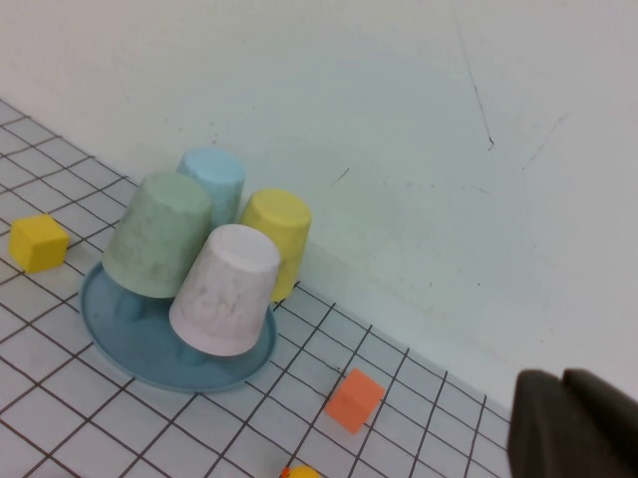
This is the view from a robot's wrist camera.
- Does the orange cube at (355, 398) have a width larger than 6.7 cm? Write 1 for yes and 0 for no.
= 0
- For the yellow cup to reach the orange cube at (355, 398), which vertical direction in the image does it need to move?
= down
